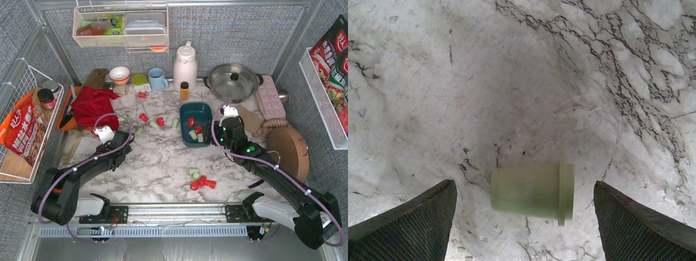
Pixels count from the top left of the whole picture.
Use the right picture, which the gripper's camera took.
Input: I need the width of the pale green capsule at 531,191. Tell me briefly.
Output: The true width of the pale green capsule at 531,191 is 27 mm.
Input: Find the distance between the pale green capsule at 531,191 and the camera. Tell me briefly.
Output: Along the camera's viewing axis, the pale green capsule at 531,191 is 139 mm out.
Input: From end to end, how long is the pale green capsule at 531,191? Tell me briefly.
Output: Lengthwise, the pale green capsule at 531,191 comes in at around 43 mm.
